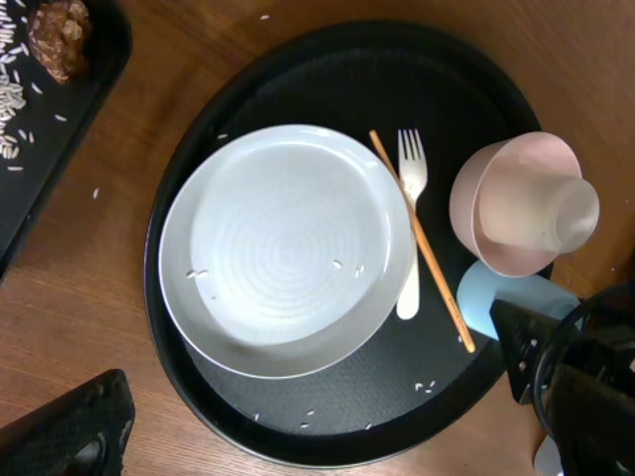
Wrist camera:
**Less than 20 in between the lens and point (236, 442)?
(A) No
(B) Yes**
(B)

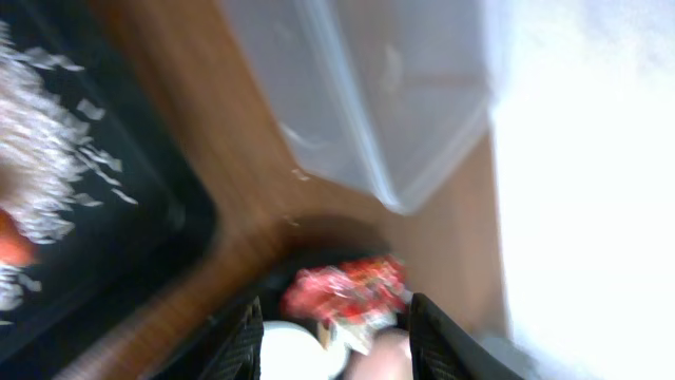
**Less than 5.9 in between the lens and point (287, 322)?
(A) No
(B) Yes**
(A)

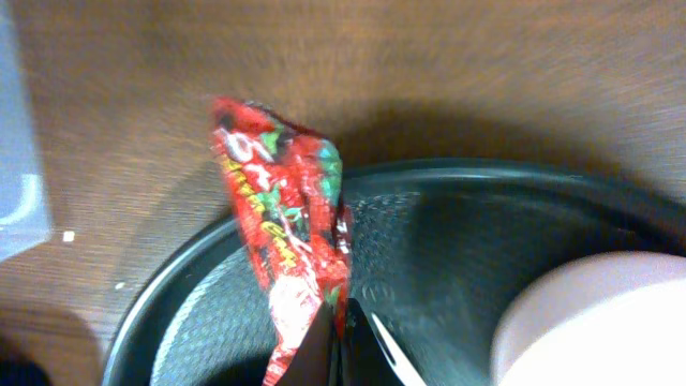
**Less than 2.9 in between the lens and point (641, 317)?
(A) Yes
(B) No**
(B)

